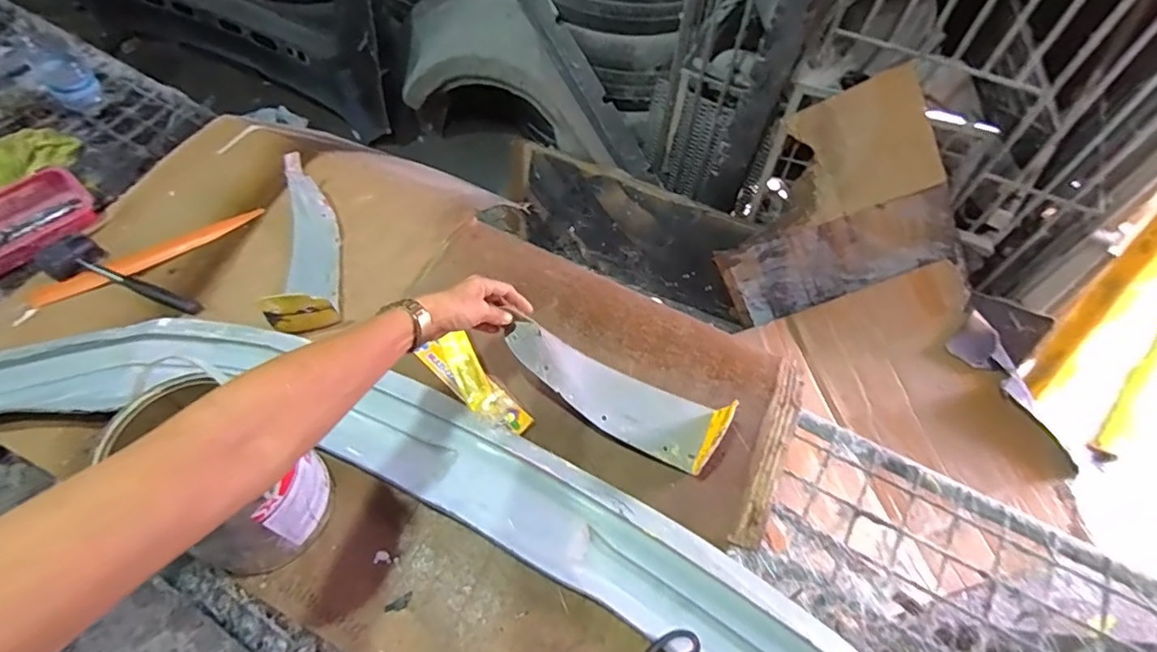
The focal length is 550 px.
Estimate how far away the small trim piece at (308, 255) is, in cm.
89.1
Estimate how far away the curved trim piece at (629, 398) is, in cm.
71.3
